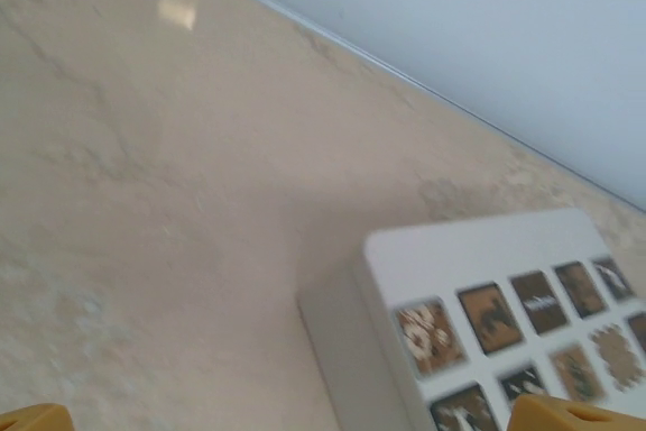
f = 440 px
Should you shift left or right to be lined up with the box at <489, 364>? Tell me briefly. With the gripper as reference, the box at <489, 364> sits to the right.
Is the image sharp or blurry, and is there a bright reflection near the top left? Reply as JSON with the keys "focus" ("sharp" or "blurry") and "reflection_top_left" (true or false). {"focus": "blurry", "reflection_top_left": true}
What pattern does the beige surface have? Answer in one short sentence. It has a marble-like pattern of faint veins and mottled patches.
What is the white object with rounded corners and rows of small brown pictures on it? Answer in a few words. a white box
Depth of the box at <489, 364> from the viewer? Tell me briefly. Along the camera's viewing axis, the box at <489, 364> is 23.8cm out.
